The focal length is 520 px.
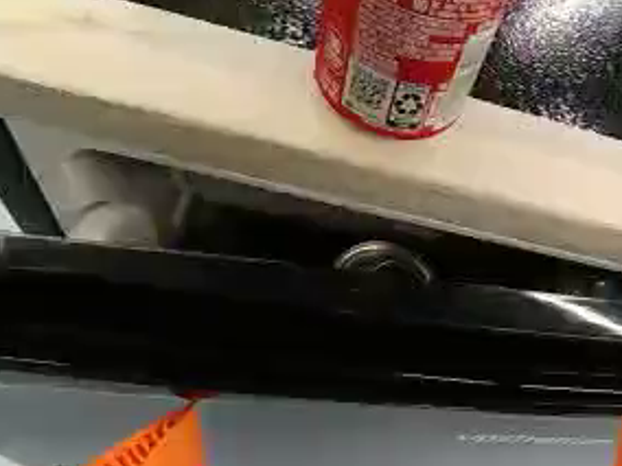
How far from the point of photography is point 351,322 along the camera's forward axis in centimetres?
16.1

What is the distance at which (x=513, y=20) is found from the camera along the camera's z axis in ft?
0.846

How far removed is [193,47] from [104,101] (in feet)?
0.130

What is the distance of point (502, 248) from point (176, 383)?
13.4cm

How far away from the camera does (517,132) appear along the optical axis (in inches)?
8.25

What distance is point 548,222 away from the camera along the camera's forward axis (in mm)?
191

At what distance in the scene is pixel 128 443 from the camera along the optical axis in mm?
155

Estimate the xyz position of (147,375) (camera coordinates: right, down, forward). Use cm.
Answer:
(-4.7, 4.2, 16.0)

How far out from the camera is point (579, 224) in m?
0.189

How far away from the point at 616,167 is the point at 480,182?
0.065 meters

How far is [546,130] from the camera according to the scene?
213mm

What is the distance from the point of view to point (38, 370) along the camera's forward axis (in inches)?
6.34

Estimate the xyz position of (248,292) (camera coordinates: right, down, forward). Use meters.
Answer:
(-0.018, 0.018, 0.161)

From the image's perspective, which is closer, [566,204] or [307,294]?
[307,294]

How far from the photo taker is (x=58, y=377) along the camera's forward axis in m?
0.161

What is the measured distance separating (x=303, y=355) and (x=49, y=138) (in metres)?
0.127

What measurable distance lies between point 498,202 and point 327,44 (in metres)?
0.080

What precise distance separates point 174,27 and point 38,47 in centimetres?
4.5

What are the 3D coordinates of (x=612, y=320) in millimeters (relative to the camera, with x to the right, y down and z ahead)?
(107, 31, 171)
